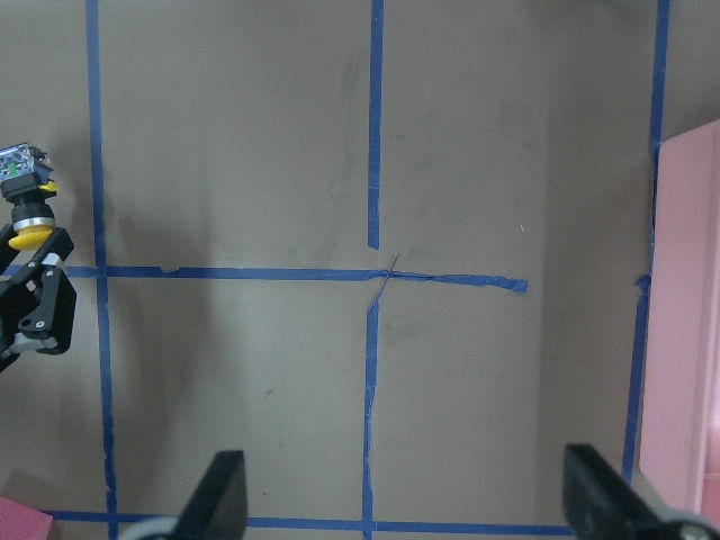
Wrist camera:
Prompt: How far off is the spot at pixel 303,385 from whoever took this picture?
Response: roughly 0.475 metres

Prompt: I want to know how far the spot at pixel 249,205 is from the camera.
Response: roughly 0.456 metres

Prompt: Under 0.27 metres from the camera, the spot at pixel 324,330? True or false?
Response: false

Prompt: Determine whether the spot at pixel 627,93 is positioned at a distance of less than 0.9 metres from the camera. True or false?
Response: true

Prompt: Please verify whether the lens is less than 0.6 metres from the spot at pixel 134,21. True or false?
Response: true

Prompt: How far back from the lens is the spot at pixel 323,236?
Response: roughly 0.457 metres

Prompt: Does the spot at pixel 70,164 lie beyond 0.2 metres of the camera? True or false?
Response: true

